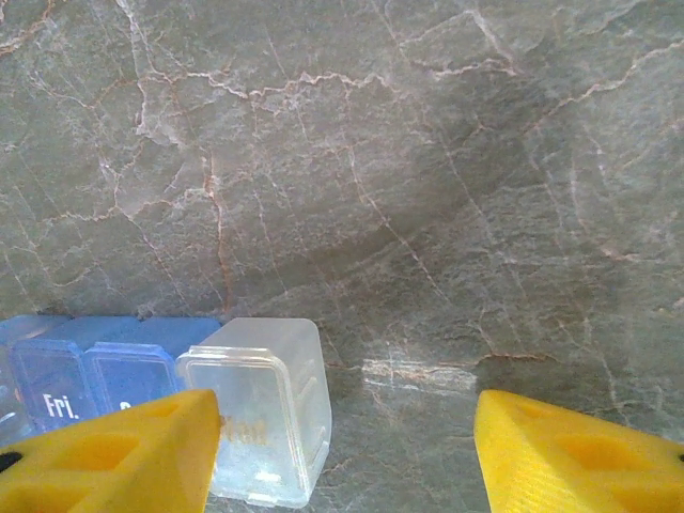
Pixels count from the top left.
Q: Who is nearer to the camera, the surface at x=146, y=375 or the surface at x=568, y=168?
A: The surface at x=568, y=168, by the look of it.
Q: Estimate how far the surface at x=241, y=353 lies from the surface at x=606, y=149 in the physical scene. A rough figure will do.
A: The distance is about 0.08 m.
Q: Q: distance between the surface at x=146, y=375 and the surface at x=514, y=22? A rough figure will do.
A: approx 0.11 m
